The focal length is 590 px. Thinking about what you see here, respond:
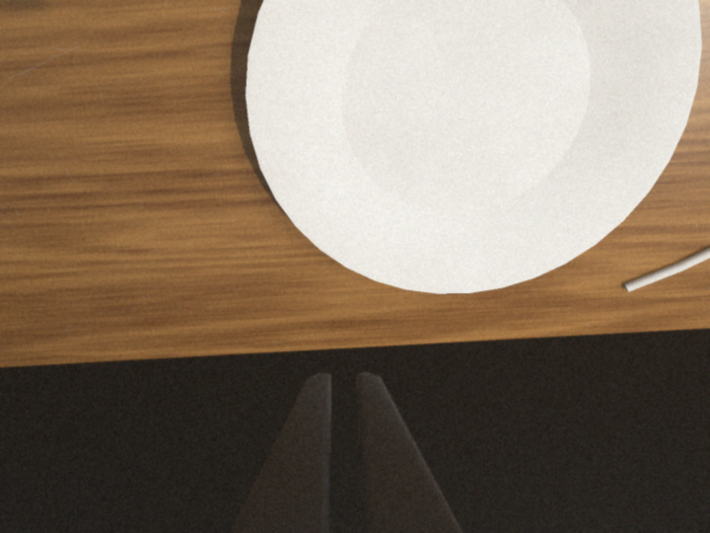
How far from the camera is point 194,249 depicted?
0.407 meters

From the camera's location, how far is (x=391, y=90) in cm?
34.7

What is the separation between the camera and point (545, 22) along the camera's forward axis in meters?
0.327

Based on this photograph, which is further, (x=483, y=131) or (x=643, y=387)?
(x=643, y=387)

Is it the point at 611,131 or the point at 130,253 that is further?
the point at 130,253

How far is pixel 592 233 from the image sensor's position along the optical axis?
382 mm

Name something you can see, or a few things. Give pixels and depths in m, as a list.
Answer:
- plate (466,127): 0.359 m

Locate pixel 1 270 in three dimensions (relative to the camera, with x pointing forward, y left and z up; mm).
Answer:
(415, 248, -3)

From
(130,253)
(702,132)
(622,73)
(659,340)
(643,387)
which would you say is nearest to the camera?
(622,73)

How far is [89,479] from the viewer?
767 mm

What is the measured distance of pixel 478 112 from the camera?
1.161 ft

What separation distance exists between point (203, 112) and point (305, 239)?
10.5 cm

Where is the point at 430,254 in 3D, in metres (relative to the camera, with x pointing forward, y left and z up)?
(0.396, -0.051, 0.008)

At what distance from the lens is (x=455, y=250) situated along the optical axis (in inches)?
15.59

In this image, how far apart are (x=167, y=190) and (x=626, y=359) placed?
0.760 meters

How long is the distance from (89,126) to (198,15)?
98mm

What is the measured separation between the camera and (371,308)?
17.14 inches

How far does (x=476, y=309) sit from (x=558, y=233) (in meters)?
0.085
